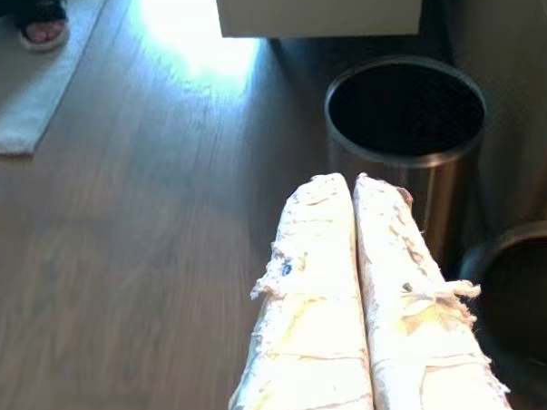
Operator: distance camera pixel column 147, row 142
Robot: Pixel column 147, row 142 sits about 1159 mm away.
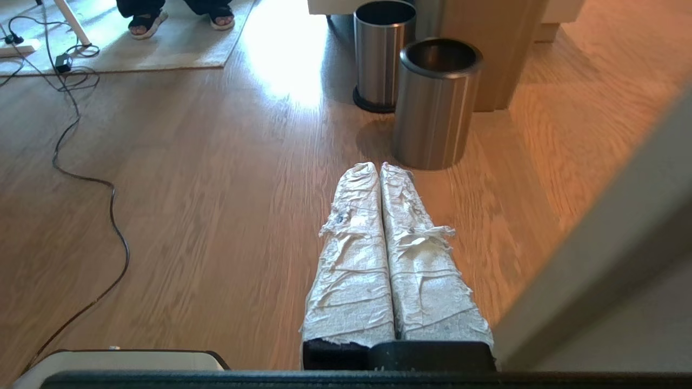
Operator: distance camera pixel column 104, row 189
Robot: Pixel column 104, row 189 sits about 1054 mm away.
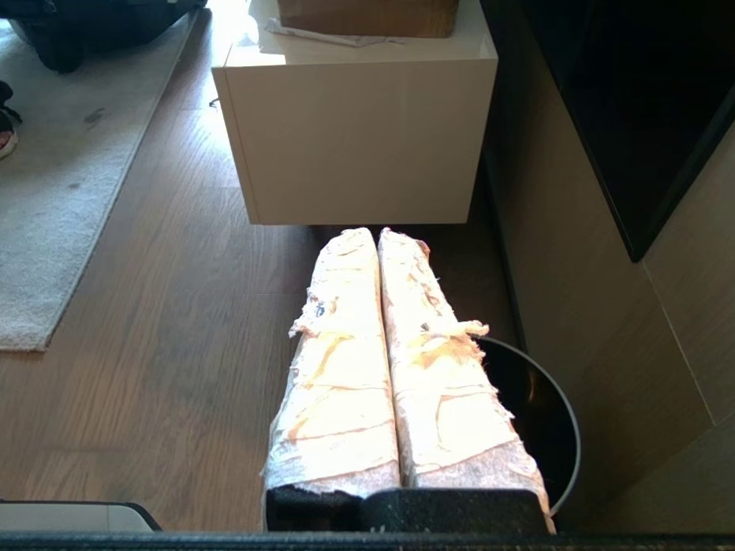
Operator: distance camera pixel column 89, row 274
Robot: Pixel column 89, row 274 sits about 972 mm away.
